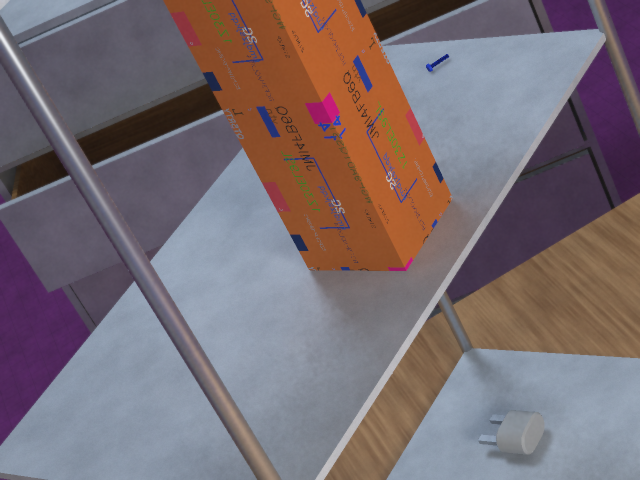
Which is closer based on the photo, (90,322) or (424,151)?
(424,151)

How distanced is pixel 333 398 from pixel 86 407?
0.578 feet

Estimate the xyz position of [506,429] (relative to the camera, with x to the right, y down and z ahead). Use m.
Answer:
(0.143, 0.146, 1.258)

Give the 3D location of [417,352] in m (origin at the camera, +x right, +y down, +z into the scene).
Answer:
(0.085, 0.098, 1.427)

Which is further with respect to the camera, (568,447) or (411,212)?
(568,447)

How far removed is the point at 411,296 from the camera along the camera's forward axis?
93.8cm

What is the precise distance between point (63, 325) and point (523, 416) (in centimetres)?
209.6

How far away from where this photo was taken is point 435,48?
116.2cm

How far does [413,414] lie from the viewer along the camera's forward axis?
136.4 centimetres

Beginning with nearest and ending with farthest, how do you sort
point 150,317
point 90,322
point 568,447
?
point 150,317 → point 568,447 → point 90,322

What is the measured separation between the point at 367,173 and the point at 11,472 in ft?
0.903

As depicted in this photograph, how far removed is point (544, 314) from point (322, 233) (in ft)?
1.539

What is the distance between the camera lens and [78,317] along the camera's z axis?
3.249 m

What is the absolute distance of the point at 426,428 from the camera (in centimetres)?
133.4

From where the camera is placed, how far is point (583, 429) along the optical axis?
125.6cm

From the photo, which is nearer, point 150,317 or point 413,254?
point 413,254

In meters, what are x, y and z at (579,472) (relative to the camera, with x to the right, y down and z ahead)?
(0.194, 0.174, 1.222)

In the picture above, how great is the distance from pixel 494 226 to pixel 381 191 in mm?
1482

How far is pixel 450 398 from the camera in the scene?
1351mm

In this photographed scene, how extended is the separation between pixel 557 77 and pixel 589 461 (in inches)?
12.66

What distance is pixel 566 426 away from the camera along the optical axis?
49.87 inches

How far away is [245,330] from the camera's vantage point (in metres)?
0.981

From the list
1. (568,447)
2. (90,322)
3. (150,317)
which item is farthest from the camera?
(90,322)
